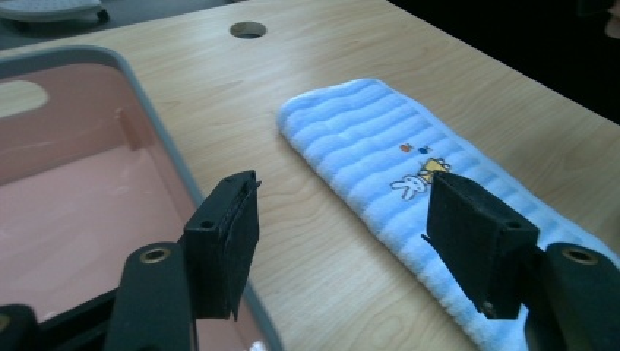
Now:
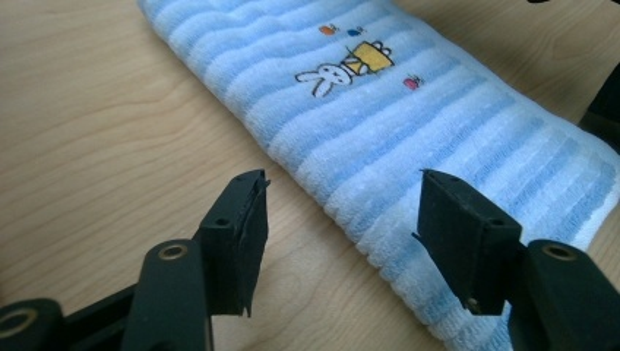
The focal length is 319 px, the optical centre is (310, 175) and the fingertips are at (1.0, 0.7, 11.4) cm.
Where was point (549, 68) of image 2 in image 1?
[562, 176]
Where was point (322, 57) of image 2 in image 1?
[405, 170]
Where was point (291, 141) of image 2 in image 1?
[396, 231]
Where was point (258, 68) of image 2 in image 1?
[369, 179]
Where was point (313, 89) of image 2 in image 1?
[403, 194]
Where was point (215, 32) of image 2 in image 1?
[336, 151]
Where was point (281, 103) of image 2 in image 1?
[385, 204]
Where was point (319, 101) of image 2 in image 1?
[408, 203]
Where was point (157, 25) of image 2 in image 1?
[294, 141]
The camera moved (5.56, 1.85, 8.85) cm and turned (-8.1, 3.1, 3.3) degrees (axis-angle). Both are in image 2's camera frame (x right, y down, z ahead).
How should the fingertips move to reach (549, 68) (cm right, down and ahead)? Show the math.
In image 1: (562, 176)
Lens distortion: small
With the camera's turn undone = (562, 176) rotated by (8.1, -3.1, -3.3) degrees = (536, 118)
Parallax in y = 118 - 68 = 50 px
Pixels from centre = 118 - 175 = -57 px
Depth = (focal length · move down - pixels from centre · move ahead) / parallax = (319 · 1.85 - (-57) · 8.85) / 50 = (590.15 - (-504.45)) / 50 = 1094.6 / 50 = 21.9 cm
Right of the camera ≈ 16.6 cm
Down from the camera ≈ -7.5 cm
Offset = (right, down, depth) - fingertips = (16.6, -7.5, 21.9) - (1.0, 0.7, 11.4) = (15.6, -8.2, 10.5) cm
Between the fingers? no
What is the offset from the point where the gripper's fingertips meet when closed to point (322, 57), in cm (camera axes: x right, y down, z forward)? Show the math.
In image 1: (405, 170)
Lens distortion: small
With the camera's turn undone = (405, 170) rotated by (8.1, -3.1, -3.3) degrees = (386, 120)
Parallax in x = 386 - 322 = 64 px
Pixels from centre = 386 - 310 = 76 px
Depth = (focal length · move right - pixels from centre · move ahead) / parallax = (319 · 5.56 - 76 · 8.85) / 64 = (1773.64 - 672.6) / 64 = 1101.04 / 64 = 17.2 cm
Right of the camera = (x - centre x) · depth / focal length = (322 - 310) · 17.2 / 319 = 0.6 cm
Down from the camera = (y - centre y) · depth / focal length = (57 - 175) · 17.2 / 319 = -6.4 cm
Offset = (right, down, depth) - fingertips = (0.6, -6.4, 17.2) - (1.0, 0.7, 11.4) = (-0.4, -7.1, 5.8) cm
Between the fingers? no
